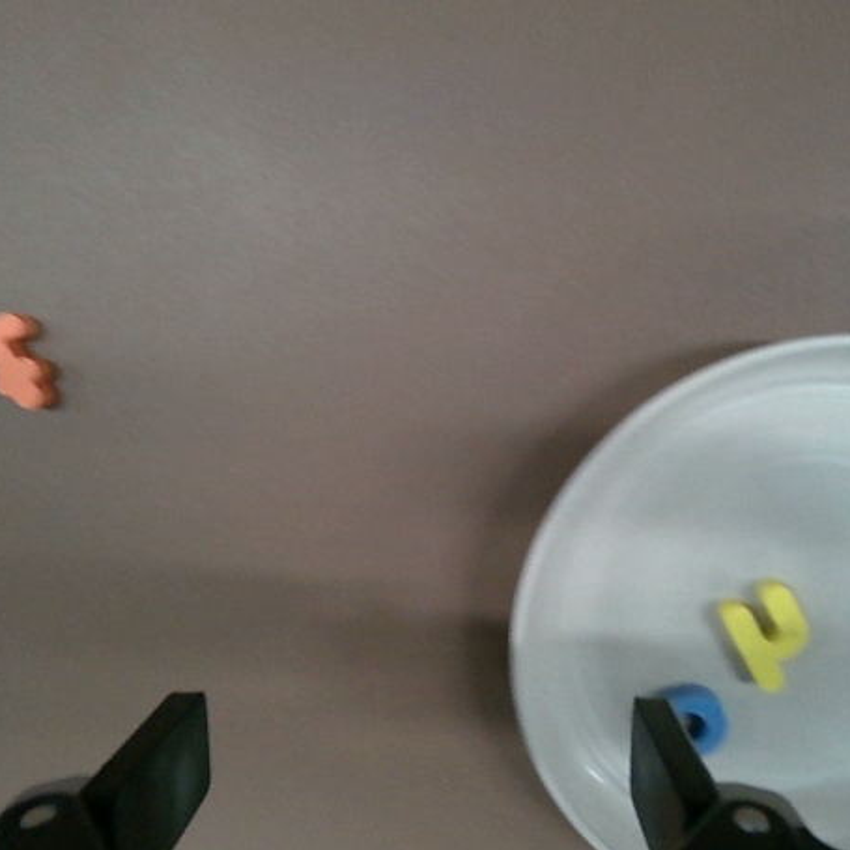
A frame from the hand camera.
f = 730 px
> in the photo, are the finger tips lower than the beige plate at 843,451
yes
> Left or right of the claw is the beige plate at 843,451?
right
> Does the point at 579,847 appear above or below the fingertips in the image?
below
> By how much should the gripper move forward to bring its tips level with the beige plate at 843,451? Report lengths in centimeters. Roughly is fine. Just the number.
7
